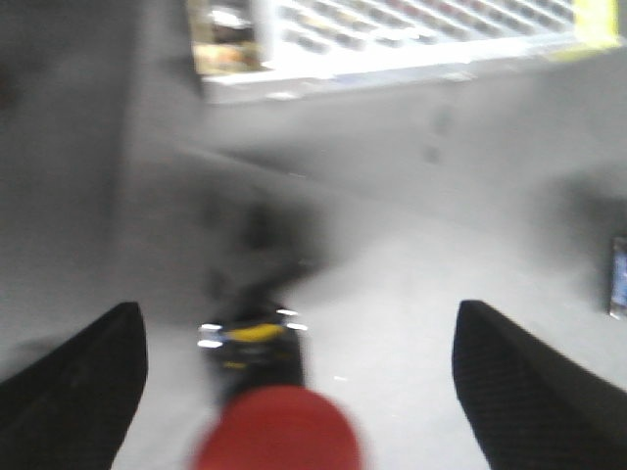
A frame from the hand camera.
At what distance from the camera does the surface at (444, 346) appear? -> 191 millimeters
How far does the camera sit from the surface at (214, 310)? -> 174 millimeters
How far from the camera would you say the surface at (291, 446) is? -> 101 millimeters
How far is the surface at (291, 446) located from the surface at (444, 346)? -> 107 millimeters
